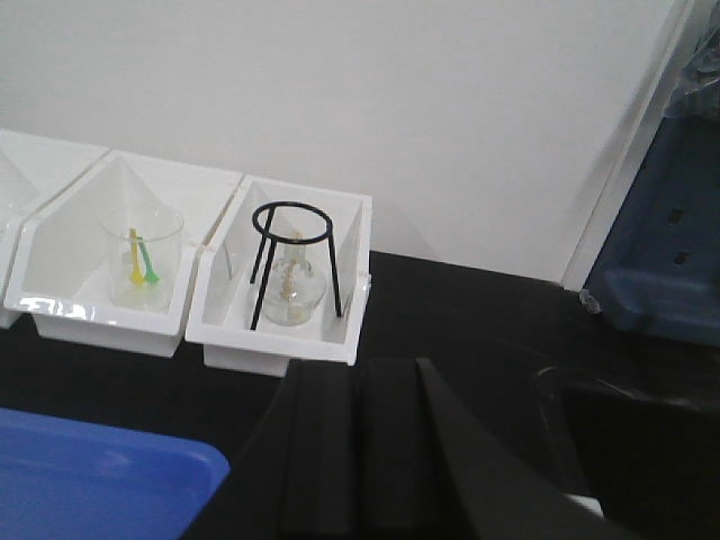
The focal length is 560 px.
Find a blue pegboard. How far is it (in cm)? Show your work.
Position in the image: (654, 280)
Opposite edges: (653, 142), (653, 334)
Size in pixels = 334 - 142 = 192 px
Actual size ≈ 22.8 cm
Distance from the camera = focal length * actual size / size in pixels = 560 * 22.8 / 192 = 66.5 cm
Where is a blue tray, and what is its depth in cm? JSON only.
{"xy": [79, 480], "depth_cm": 42.1}
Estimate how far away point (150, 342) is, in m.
0.52
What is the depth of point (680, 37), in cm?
59.3
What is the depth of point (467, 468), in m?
0.08
